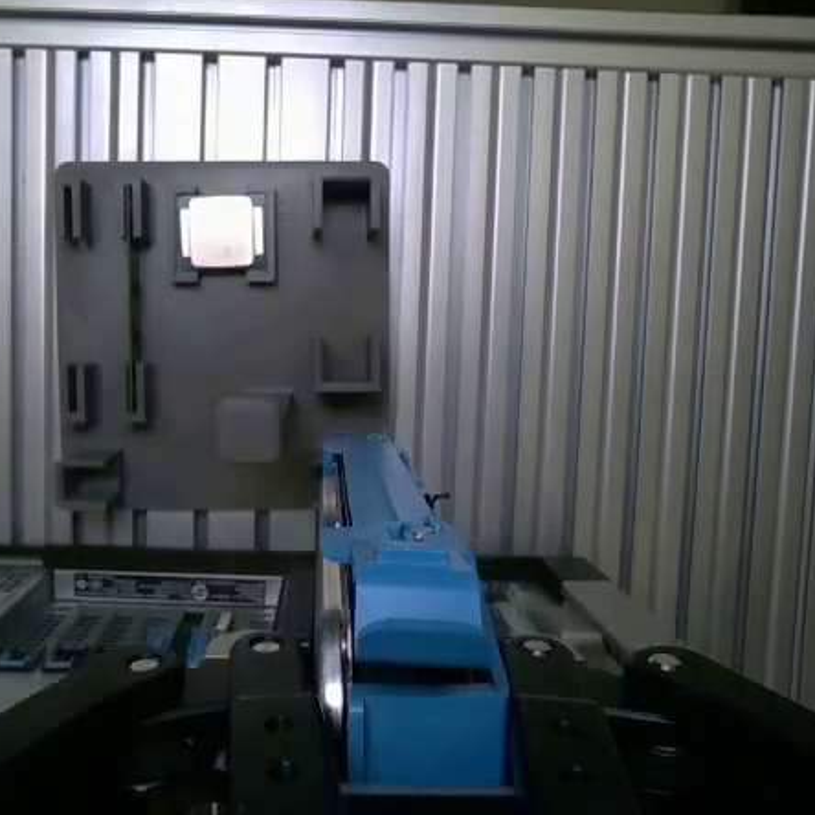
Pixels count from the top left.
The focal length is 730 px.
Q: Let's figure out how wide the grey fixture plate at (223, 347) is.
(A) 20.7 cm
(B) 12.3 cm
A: A
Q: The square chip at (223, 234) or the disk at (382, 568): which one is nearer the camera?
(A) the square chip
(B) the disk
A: B
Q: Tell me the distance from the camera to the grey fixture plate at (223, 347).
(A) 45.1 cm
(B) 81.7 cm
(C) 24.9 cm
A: A
